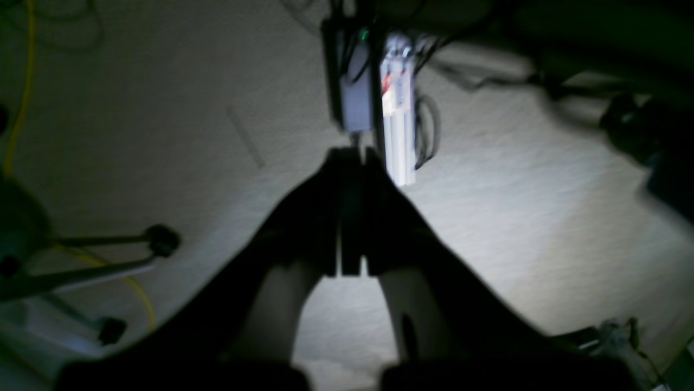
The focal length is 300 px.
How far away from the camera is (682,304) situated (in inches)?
58.95

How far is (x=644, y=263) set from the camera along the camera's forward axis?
1249 mm

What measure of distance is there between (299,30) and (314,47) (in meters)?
0.043

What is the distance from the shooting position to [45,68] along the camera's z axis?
56.0cm

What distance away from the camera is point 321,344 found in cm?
116.0

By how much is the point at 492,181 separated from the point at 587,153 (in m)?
0.307

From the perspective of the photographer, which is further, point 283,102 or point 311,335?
point 311,335

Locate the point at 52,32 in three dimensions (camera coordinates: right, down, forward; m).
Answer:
(-0.557, -0.308, 0.533)

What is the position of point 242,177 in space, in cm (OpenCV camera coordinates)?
(-27.9, -5.4, 74.3)

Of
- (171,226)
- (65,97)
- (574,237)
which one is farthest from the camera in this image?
(574,237)

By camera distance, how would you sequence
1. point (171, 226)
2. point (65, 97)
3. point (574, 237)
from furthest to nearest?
point (574, 237)
point (171, 226)
point (65, 97)

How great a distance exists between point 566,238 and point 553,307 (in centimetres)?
43.0

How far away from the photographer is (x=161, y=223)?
0.785 metres

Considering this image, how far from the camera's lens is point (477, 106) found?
2.525 feet

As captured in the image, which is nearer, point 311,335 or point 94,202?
point 94,202

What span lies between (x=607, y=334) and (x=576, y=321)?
8.41 inches

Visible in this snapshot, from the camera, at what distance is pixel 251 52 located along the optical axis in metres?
0.597

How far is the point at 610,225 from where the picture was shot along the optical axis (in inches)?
42.85

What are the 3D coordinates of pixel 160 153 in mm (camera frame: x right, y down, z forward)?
(-449, -104, 683)

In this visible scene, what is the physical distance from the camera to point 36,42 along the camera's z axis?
21.07 inches

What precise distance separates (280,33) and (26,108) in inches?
21.49

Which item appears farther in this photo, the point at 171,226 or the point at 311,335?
the point at 311,335

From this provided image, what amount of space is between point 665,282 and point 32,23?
2.333 metres
